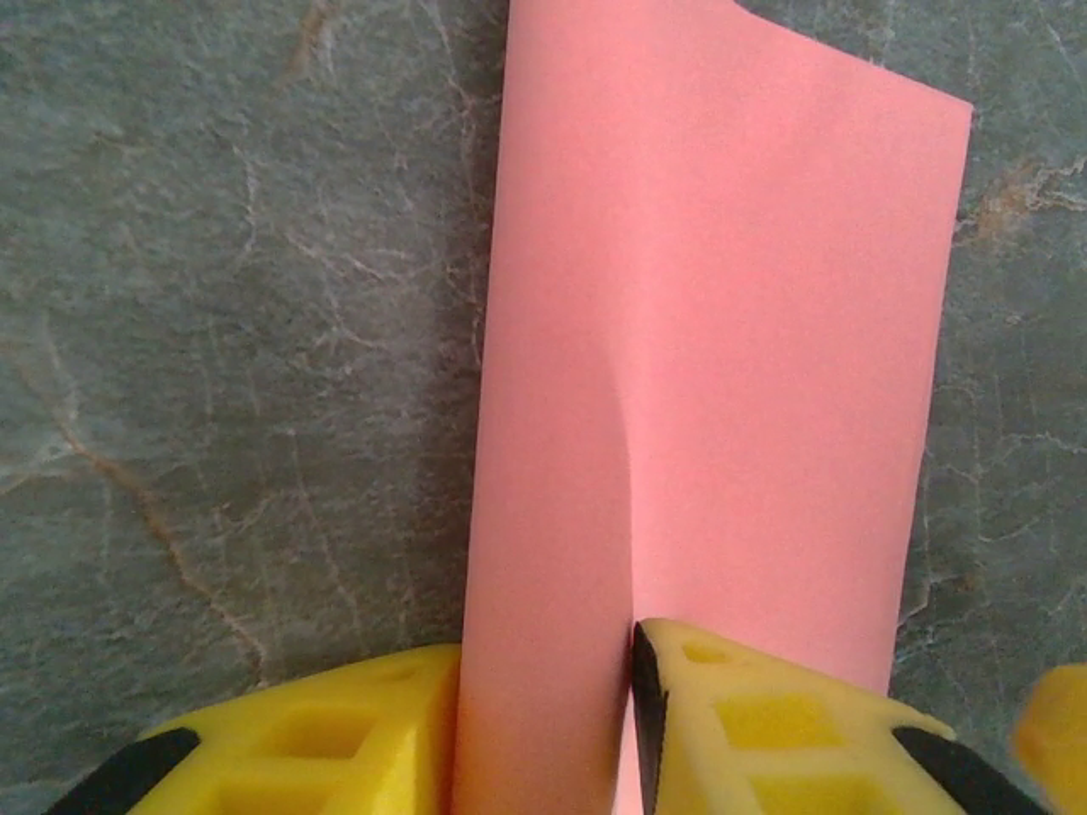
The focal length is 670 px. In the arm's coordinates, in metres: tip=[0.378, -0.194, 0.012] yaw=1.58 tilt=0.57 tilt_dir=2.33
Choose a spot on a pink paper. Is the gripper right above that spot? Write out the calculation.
Pink paper: at (731, 194)
Where the gripper would land: (543, 656)
Gap right in the image ≈ 0.033 m
Gap up in the image ≈ 0.066 m
Image right, in the arm's axes = (cos(yaw), sin(yaw)) = (cos(1.58), sin(1.58)) = (-0.009, 1.000)
Image up, in the arm's axes = (-sin(yaw), cos(yaw)) = (-1.000, -0.009)
Move = gap right * image right + gap up * image up = 0.033 * (-0.009, 1.000) + 0.066 * (-1.000, -0.009) = (-0.066, 0.032) m
Target = tip + move = (0.378, -0.194) + (-0.066, 0.032) = (0.312, -0.162) m
Distance to move = sqrt((-0.066)^2 + 0.032^2) = 0.073 m
Lined up (within 0.02 m)? 0.073 >= 0.02, so no
